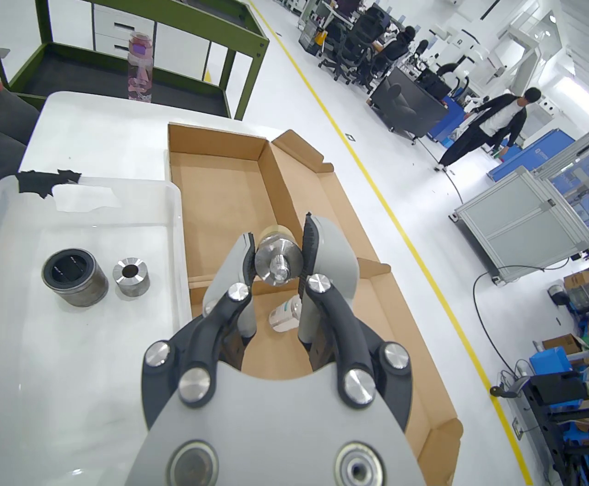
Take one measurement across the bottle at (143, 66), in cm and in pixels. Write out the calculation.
True size: about 7.4 cm
Endpoints: (128, 66), (153, 66)
Apparent size = 153 - 128 = 25 px
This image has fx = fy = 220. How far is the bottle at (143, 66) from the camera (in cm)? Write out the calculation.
Distance from the camera = focal length * true size / apparent size = 220 * 7.4 / 25 = 65.1 cm
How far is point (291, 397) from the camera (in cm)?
5.5
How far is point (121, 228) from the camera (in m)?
0.35
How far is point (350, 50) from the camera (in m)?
3.38
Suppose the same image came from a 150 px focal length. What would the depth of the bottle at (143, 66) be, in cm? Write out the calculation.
Distance from the camera = focal length * true size / apparent size = 150 * 7.4 / 25 = 44.4 cm
